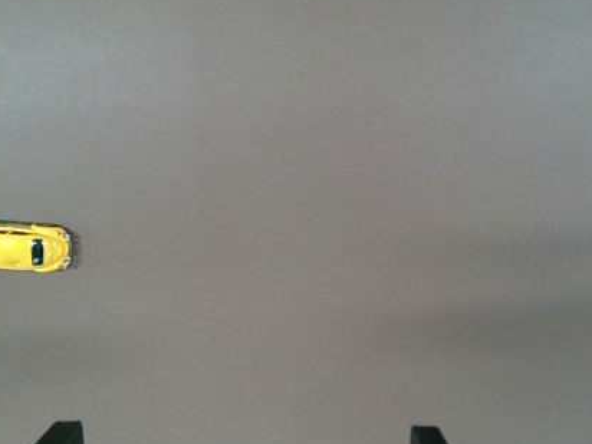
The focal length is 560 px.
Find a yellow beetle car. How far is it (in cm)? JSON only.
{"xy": [12, 246], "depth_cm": 52.2}
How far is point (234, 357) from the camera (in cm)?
57.1
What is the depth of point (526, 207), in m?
0.533
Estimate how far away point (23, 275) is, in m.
0.561
